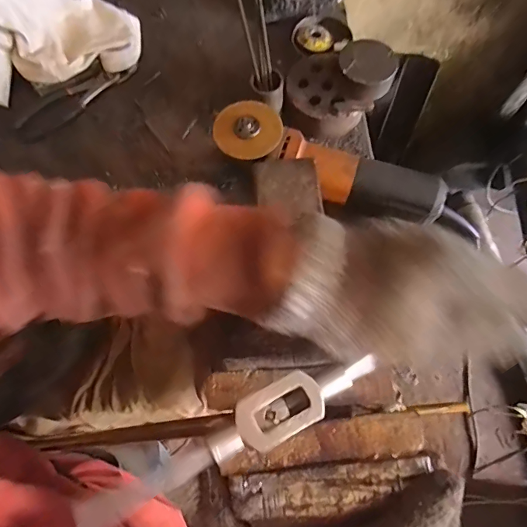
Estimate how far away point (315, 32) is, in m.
0.628
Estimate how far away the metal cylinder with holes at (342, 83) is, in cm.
55.2
